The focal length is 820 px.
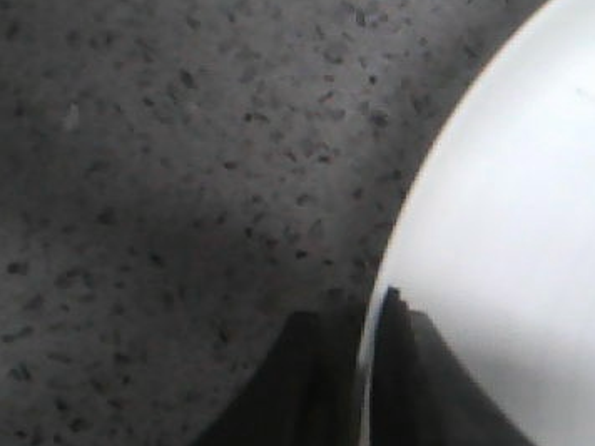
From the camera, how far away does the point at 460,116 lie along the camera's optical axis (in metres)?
0.141

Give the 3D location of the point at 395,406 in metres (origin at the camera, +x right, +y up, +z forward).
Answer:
(0.012, -0.023, 0.104)

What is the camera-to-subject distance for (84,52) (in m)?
0.126

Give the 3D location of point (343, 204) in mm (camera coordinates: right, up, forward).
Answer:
(8, 3, 136)

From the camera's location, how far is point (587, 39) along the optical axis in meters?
0.148

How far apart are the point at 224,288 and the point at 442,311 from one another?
3.8 cm

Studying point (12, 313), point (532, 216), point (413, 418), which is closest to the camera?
point (413, 418)

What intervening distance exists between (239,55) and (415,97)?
1.23 inches

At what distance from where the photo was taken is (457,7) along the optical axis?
14.3 cm

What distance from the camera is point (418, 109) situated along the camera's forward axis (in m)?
0.140

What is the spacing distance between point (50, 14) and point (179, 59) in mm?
20

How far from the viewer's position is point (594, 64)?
14.9 centimetres

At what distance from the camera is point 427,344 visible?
10.9 cm

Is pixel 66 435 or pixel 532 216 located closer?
pixel 66 435

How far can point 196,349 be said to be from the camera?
0.422 ft

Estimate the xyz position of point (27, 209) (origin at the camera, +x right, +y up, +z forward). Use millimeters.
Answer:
(-39, 2, 123)

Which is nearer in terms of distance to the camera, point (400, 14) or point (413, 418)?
point (413, 418)

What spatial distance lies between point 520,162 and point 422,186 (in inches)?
0.83

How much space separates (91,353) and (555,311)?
8.1cm

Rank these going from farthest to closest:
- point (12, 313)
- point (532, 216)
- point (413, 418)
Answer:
1. point (532, 216)
2. point (12, 313)
3. point (413, 418)

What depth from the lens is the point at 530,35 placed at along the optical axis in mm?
143

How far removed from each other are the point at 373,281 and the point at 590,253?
1.73 inches

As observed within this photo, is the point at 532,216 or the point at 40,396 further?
the point at 532,216
